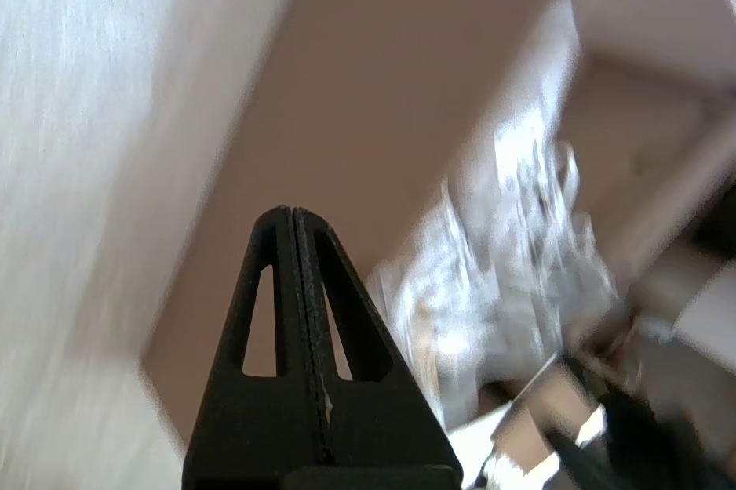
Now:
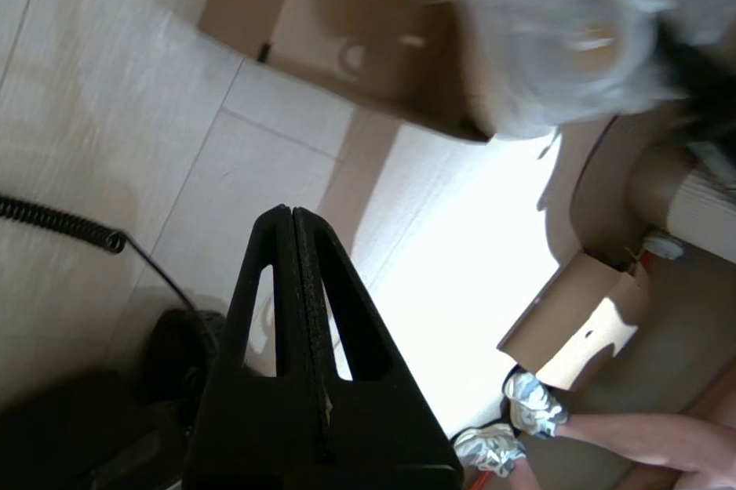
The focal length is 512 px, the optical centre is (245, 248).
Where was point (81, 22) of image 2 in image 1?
out of view
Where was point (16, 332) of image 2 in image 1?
out of view
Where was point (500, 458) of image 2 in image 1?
out of view
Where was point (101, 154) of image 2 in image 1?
out of view
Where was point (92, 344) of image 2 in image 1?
out of view
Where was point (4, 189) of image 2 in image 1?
out of view
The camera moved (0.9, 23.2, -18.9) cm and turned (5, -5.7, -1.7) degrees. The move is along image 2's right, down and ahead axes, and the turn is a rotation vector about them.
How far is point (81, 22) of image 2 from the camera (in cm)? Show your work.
Same point in image 1: out of view, so can't triangulate
Depth by eye ≈ 42.0 cm
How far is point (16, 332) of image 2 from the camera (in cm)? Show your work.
Same point in image 1: out of view, so can't triangulate
Depth by eye ≈ 54.5 cm
